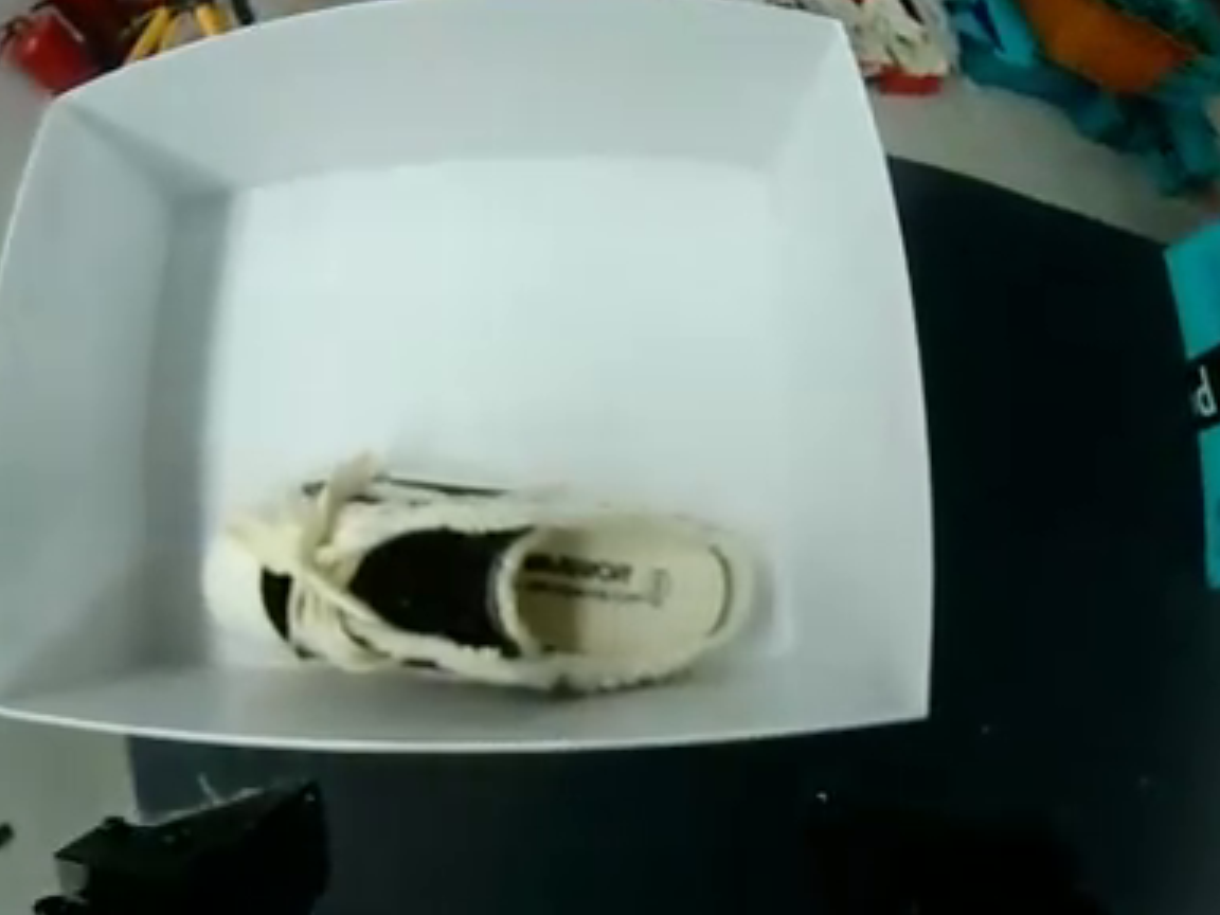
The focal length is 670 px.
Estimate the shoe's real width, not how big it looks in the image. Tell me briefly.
2.9 inches
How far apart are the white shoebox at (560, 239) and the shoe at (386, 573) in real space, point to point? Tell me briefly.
approx 8.1 inches
